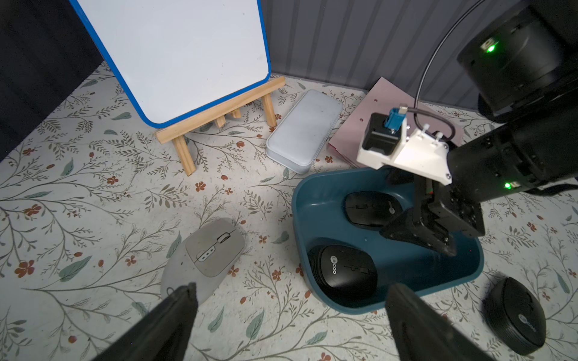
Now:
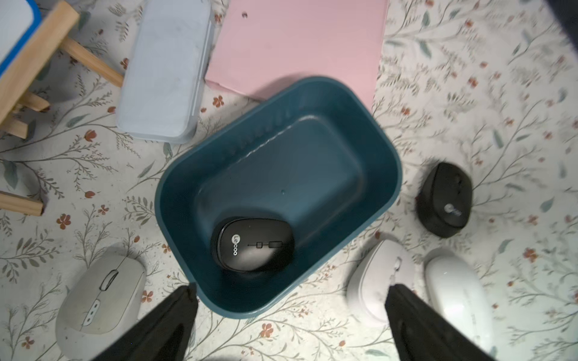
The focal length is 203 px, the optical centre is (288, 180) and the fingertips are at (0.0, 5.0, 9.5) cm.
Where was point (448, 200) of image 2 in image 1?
[521, 310]
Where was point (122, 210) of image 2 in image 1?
[241, 197]
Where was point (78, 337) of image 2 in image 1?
[189, 268]
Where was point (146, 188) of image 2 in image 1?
[263, 191]
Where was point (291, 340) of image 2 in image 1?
out of view
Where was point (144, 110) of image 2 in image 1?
[287, 143]
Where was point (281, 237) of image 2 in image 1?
[370, 268]
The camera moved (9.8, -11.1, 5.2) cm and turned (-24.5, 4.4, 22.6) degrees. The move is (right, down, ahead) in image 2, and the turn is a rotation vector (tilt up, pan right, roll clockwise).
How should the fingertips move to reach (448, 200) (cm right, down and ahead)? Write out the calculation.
Match in image 1: (521, 310)
Lens distortion: small, but non-square pixels can throw off triangulation
Depth by eye: about 25.1 cm
Right of the camera: about 19.8 cm
Down from the camera: about 2.3 cm
Offset = (right, down, depth) - fingertips = (19.8, 2.3, 25.1) - (0.0, 5.0, 9.5) = (19.8, -2.7, 15.6) cm
Between the fingers? no
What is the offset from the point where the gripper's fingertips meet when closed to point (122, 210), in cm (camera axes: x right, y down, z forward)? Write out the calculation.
Match in image 1: (241, 197)
Lens distortion: small
Corrected for the turn = (241, 197) rotated by (24.5, -4.4, -22.6) degrees = (215, 131)
Shift in x = 215 - 122 = 93 px
Pixels from centre = 215 - 288 = -73 px
Depth = (focal length * move right - pixels from centre * move ahead) / shift = (203 * 9.8 - (-73) * 5.2) / 93 = (1989.4 - (-379.6)) / 93 = 2369 / 93 = 25.5 cm
Right of the camera: about -20.9 cm
Down from the camera: about 3.5 cm
Offset = (right, down, depth) - fingertips = (-20.9, 3.5, 25.5) - (0.0, 5.0, 9.5) = (-20.9, -1.5, 16.0) cm
Between the fingers? no
